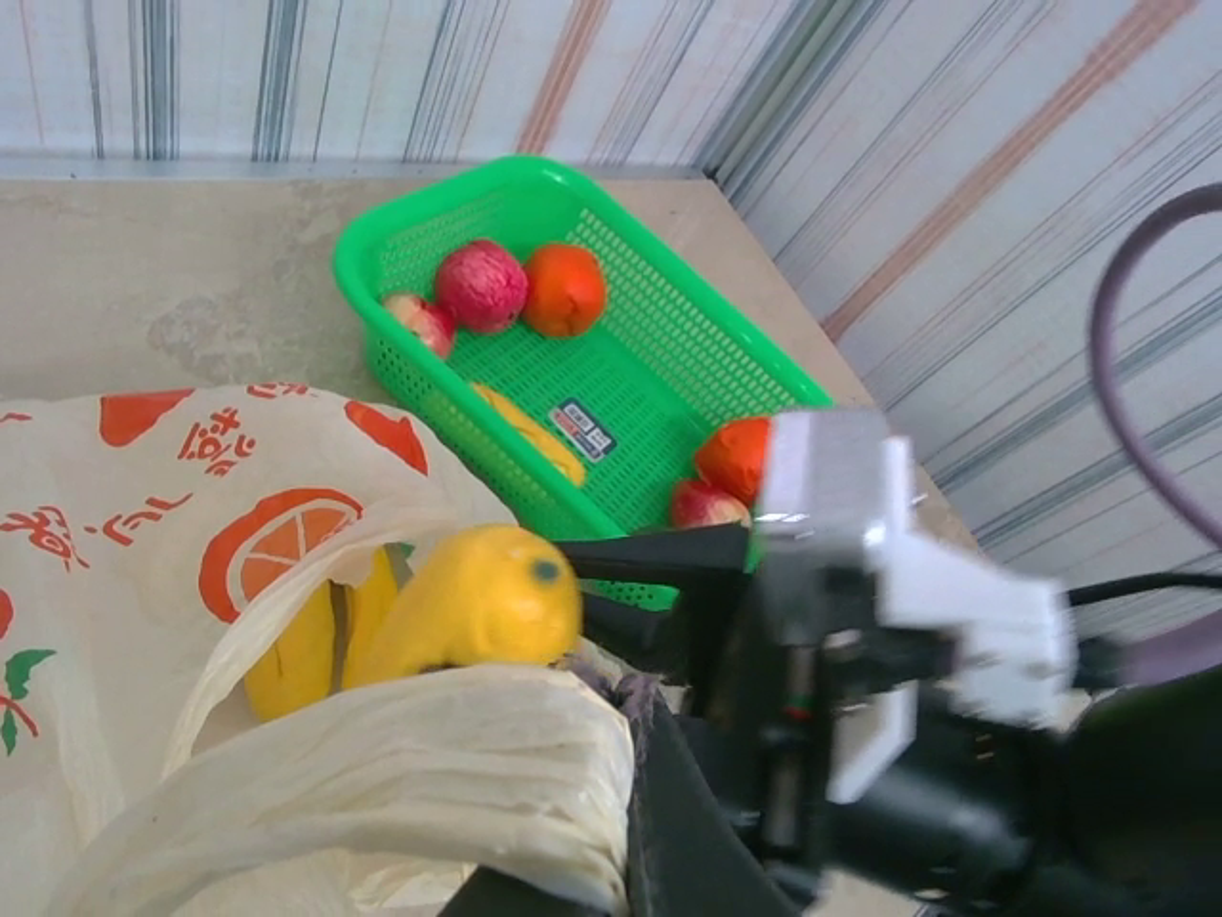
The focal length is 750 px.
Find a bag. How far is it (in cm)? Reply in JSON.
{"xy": [176, 520], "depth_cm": 27.4}
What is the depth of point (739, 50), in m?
0.81
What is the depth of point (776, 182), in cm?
91.9
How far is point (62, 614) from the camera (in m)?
0.26
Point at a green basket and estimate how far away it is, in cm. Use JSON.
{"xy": [673, 363], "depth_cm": 64.9}
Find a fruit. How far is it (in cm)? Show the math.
Pixel: (566, 297)
Edge pixels: (565, 245), (565, 335)
Size in the image = 335 − 245 = 90 px
Real size ≈ 7.1 cm
Distance = focal length × real size / size in the image = 750 × 7.1 / 90 = 59.2 cm
